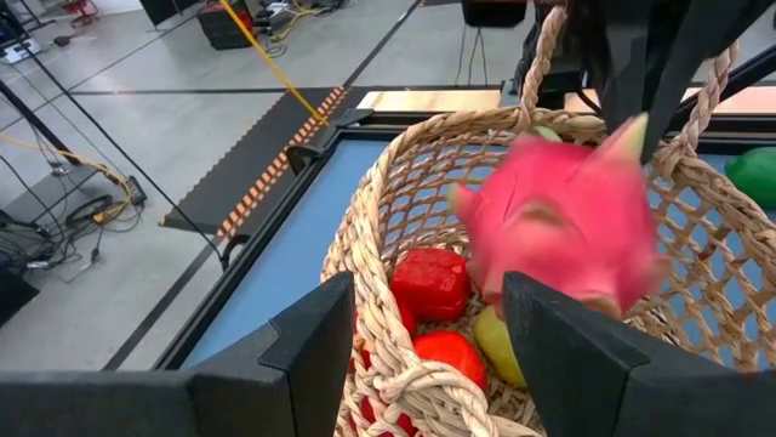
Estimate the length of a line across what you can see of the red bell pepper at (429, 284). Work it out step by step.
Actual span ≈ 7.5 cm
Edges: (429, 248), (429, 321)
Apparent span = 321 - 248 = 73 px
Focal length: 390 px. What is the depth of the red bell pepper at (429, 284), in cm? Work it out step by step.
Distance from the camera = focal length * actual span / apparent span = 390 * 7.5 / 73 = 40.1 cm
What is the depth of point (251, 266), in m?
0.57
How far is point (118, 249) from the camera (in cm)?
208.0
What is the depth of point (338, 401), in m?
0.09
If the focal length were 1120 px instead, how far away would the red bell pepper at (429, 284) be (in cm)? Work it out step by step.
Distance from the camera = focal length * actual span / apparent span = 1120 * 7.5 / 73 = 115.1 cm
